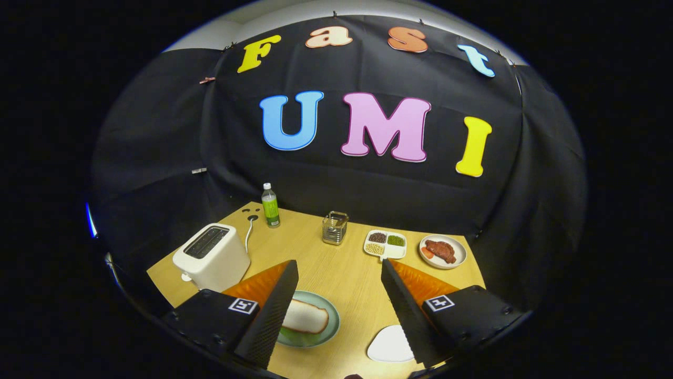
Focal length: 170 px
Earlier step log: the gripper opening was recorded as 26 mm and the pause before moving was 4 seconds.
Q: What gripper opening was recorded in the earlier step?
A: It was 26 mm.
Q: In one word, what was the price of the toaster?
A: Unknown
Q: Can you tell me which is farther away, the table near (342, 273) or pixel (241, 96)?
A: Pixel (241, 96).
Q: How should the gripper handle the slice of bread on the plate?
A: It should grasp the bread gently by its edges so that it is not crushed or torn.
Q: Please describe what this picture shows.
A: A two-fingered gripper is positioned over a light wooden table holding a toaster, a bottle and several dishes of food, in front of a black curtain decorated with colourful letters.
